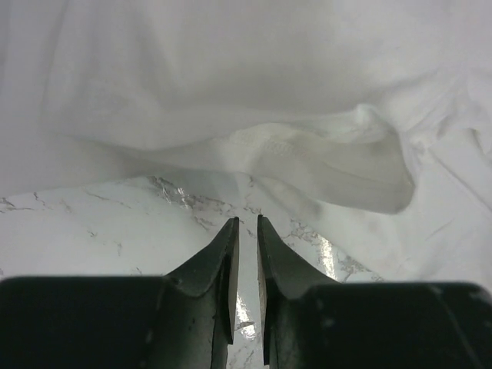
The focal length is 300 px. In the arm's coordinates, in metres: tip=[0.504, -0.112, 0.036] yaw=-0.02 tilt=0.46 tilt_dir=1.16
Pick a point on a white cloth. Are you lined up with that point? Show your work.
White cloth: at (304, 95)
Going straight down, the gripper lands at: (240, 202)
Error right in the image ≈ 0.032 m
Error up in the image ≈ 0.057 m
Image right, in the arm's axes = (cos(yaw), sin(yaw)) = (cos(-0.02), sin(-0.02)) = (1.000, -0.020)
Image up, in the arm's axes = (-sin(yaw), cos(yaw)) = (0.020, 1.000)
Move = error right * image right + error up * image up = 0.032 * (1.000, -0.020) + 0.057 * (0.020, 1.000) = (0.033, 0.056) m
Goal = tip + move = (0.504, -0.112) + (0.033, 0.056) = (0.537, -0.056) m
Distance to move = sqrt(0.033^2 + 0.056^2) = 0.065 m
Lined up (within 0.02 m)? 0.065 >= 0.02, so no
